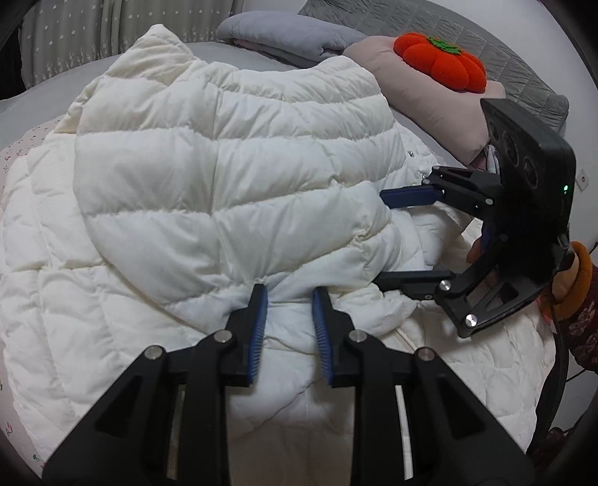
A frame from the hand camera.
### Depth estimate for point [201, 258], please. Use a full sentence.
Along the camera's viewing axis, point [201, 258] is 97 mm out.

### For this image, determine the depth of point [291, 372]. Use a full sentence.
From the viewpoint of this photo, point [291, 372] is 94 mm away.

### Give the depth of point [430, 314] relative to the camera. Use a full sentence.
Seen from the camera, point [430, 314] lies at a depth of 130 mm.

